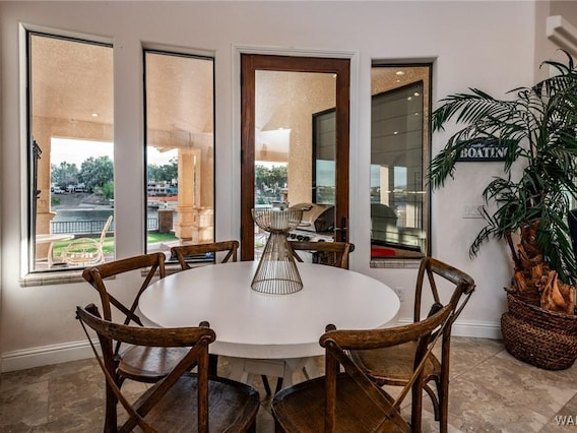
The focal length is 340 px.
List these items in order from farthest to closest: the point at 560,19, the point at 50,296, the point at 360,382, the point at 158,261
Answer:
the point at 560,19, the point at 50,296, the point at 158,261, the point at 360,382

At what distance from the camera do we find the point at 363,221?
302 cm

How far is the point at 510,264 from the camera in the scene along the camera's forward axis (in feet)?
9.87

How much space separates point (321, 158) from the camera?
9.98 feet

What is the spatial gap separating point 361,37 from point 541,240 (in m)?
2.14

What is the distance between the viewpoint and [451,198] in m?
3.00

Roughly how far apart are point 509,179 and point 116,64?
10.6 ft

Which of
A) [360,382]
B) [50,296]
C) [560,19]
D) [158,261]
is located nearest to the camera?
[360,382]

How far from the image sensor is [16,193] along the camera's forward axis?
2344mm

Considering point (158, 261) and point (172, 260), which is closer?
point (158, 261)

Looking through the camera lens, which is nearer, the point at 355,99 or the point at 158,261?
the point at 158,261

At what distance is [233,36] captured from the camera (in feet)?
9.12

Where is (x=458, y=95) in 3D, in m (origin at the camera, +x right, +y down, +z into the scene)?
(1.43, -1.02, 2.89)

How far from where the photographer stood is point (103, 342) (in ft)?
3.93

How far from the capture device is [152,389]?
1072mm

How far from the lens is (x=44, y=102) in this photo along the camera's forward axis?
251 cm

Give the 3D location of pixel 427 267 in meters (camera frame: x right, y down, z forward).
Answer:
(0.76, 0.28, 1.90)

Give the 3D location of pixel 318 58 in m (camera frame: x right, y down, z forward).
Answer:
(0.26, -1.35, 2.94)

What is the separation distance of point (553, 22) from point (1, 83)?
14.0ft

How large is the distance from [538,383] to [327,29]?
10.0ft

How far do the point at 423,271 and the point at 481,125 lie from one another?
5.14ft

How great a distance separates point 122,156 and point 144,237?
2.15 feet

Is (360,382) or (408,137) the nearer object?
(360,382)
